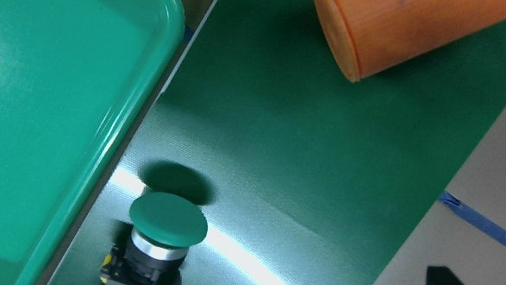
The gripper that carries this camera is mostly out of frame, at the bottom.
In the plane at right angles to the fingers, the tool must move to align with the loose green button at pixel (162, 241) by 0.063 m to the left and 0.004 m up.
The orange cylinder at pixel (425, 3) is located 0.116 m from the end effector's fingertips.
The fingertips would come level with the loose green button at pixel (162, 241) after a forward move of 0.029 m.
